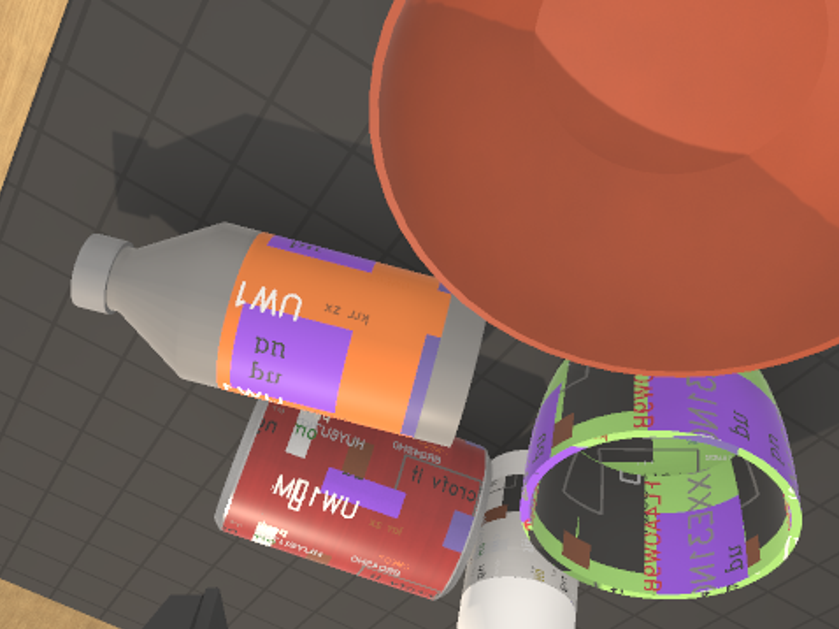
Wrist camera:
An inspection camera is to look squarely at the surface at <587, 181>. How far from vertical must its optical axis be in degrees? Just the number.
34
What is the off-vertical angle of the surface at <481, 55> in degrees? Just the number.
49
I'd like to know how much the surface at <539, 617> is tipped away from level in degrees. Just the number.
62
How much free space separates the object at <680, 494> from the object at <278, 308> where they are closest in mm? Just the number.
33
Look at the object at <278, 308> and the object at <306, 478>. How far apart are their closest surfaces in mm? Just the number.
14
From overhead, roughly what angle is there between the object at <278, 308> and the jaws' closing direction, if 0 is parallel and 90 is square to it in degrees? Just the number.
13
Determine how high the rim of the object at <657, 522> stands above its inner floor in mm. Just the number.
62
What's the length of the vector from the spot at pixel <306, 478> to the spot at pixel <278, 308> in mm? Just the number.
88
